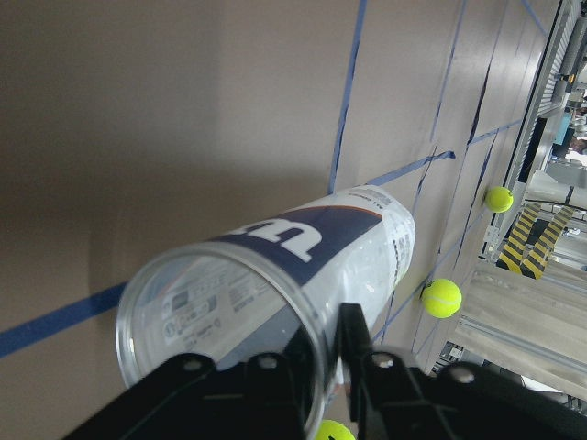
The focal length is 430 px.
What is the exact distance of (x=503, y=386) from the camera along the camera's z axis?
0.323ft

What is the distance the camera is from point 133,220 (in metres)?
0.17

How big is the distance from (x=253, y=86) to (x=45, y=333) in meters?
0.14

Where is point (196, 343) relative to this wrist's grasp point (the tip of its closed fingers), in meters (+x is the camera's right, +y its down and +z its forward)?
(-0.055, 0.014, 0.021)

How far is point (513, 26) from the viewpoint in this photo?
2.346 feet

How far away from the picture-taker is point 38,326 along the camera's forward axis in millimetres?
154

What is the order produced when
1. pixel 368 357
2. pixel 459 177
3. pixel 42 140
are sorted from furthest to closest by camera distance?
pixel 459 177
pixel 42 140
pixel 368 357

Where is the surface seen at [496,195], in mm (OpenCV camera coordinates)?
(502, -59, 1100)

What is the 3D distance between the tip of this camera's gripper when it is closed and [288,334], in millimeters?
50

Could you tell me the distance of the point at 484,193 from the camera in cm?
106.5

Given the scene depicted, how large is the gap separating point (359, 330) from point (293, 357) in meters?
0.03

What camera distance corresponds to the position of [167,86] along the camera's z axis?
16.8 cm

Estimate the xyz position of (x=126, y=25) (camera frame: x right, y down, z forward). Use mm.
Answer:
(-60, -66, 146)

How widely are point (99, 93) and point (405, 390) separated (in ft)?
0.43

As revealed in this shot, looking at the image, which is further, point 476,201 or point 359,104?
point 476,201

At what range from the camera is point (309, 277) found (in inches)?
5.59

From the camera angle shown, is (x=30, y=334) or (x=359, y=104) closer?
(x=30, y=334)

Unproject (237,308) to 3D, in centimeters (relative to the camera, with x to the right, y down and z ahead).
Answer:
(-3.0, 4.2, 20.1)

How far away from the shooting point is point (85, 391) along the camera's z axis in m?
0.18

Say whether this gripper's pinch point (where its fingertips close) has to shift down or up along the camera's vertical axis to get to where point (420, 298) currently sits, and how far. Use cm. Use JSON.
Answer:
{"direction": "down", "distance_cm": 10.4}

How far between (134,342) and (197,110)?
3.87 inches

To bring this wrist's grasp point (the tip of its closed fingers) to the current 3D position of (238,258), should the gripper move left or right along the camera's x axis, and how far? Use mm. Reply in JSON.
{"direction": "left", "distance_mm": 31}

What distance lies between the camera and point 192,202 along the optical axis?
20.0 cm

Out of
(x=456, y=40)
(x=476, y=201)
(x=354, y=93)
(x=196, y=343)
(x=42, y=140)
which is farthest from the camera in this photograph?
(x=476, y=201)

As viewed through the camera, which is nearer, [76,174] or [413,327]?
[76,174]

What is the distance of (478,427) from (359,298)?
81mm

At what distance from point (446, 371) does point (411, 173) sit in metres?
0.40
